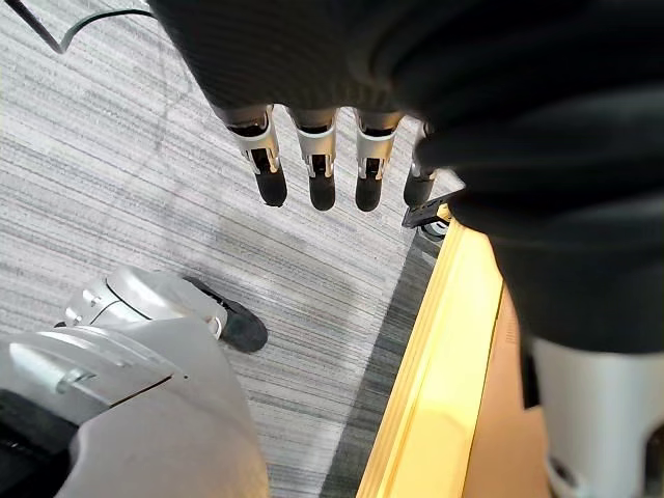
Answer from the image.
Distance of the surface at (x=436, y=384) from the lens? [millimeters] Somewhere near 506 millimeters.
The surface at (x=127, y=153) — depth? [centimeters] Somewhere near 51.2 centimeters.
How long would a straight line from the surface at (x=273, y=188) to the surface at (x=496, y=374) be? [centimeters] Looks like 51.0 centimeters.
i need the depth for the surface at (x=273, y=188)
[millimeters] Roughly 184 millimeters from the viewpoint.
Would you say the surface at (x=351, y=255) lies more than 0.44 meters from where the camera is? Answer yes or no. Yes
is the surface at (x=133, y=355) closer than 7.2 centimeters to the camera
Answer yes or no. No
